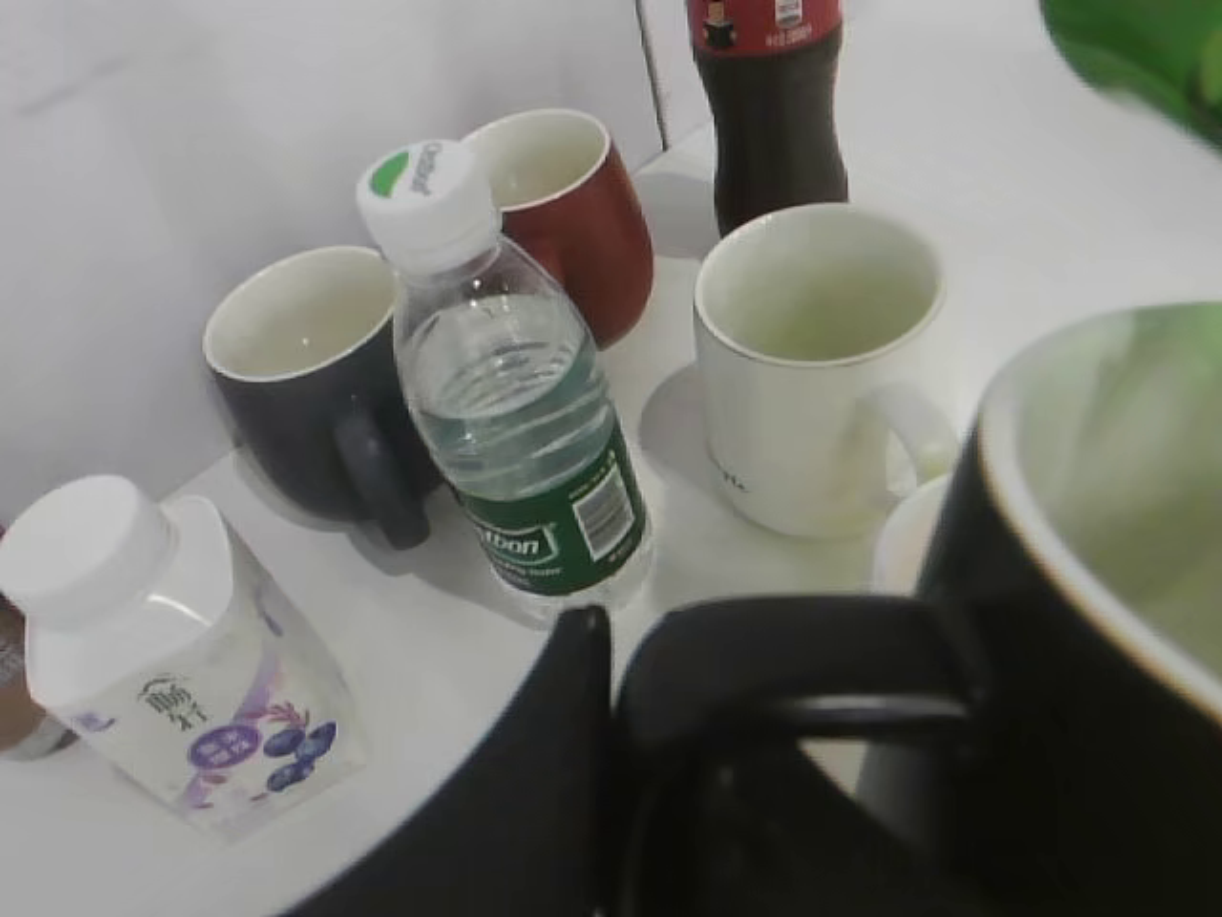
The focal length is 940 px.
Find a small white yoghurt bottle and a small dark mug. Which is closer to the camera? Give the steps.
Small white yoghurt bottle: at (144, 650), depth ≈ 24.6 cm
Small dark mug: at (316, 373), depth ≈ 32.9 cm
Comparison: 24.6 < 32.9
Closer to the camera: small white yoghurt bottle
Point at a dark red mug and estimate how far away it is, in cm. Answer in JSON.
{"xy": [556, 201], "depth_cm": 38.2}
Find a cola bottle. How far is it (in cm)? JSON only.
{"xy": [774, 106], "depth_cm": 38.8}
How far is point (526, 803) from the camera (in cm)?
7.5
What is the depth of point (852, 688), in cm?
7.8
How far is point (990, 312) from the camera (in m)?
0.40
